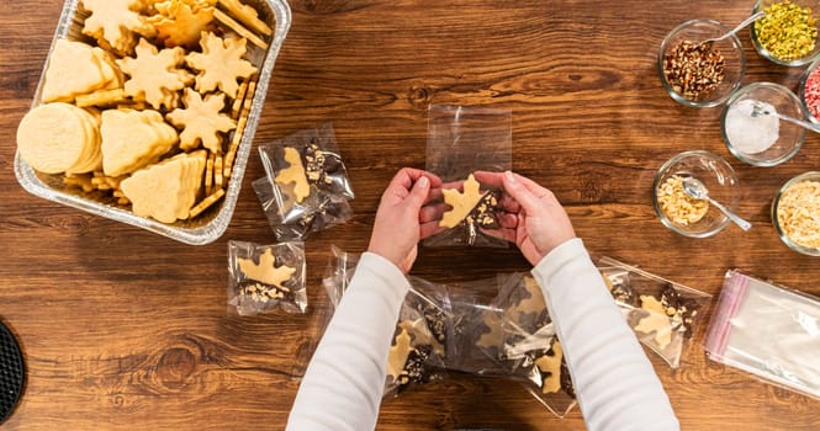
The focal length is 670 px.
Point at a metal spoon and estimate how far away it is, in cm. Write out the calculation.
Pixel: (704, 195)
Opposite edges: (683, 179), (750, 228)
Size in pixels = sqrt((750 - 683)**2 + (228 - 179)**2) = 83 px
Physical size ~ 9.2 cm
Depth = focal length * physical size / size in pixels = 670 * 9.2 / 83 = 74.3 cm
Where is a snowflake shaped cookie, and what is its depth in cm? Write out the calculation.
Pixel: (155, 74)
Opposite edges: (123, 58), (184, 88)
Size in pixels = sqrt((184 - 123)**2 + (88 - 58)**2) = 68 px
Physical size ~ 6.5 cm
Depth = focal length * physical size / size in pixels = 670 * 6.5 / 68 = 64.0 cm
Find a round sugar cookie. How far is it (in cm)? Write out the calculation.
Pixel: (56, 138)
Opposite edges: (17, 142), (98, 133)
Size in pixels = sqrt((98 - 17)**2 + (142 - 133)**2) = 81 px
Physical size ~ 7.3 cm
Depth = focal length * physical size / size in pixels = 670 * 7.3 / 81 = 60.4 cm
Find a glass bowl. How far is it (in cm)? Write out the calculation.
Pixel: (723, 47)
Opposite edges: (681, 24), (728, 97)
Size in pixels = sqrt((728 - 681)**2 + (97 - 24)**2) = 87 px
Physical size ~ 9.8 cm
Depth = focal length * physical size / size in pixels = 670 * 9.8 / 87 = 75.5 cm
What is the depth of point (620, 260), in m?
0.766
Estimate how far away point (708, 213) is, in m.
0.761
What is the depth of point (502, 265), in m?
0.771
